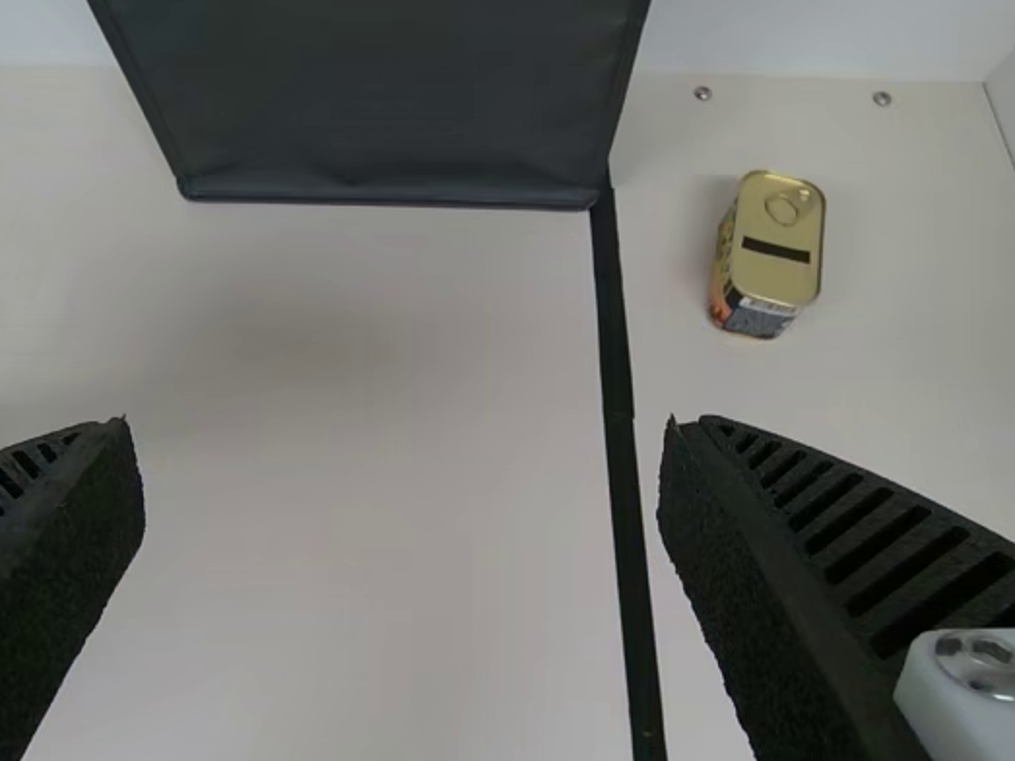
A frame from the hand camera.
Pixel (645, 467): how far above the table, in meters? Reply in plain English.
Its height is 0.000 metres.
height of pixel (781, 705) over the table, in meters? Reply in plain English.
It's 0.354 metres up.
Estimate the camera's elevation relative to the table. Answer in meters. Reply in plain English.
The camera is at 0.435 metres.
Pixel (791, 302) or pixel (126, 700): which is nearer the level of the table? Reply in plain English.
Pixel (126, 700) is lower.
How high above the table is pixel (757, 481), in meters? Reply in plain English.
It's 0.345 metres up.
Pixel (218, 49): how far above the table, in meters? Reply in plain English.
It's 0.128 metres up.
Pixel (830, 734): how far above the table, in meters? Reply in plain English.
Its height is 0.363 metres.
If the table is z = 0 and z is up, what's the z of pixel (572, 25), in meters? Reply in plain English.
It's 0.148 metres up.
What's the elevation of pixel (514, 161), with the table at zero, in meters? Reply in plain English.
Its height is 0.042 metres.
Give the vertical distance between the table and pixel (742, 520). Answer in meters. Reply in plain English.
Its height is 0.350 metres.
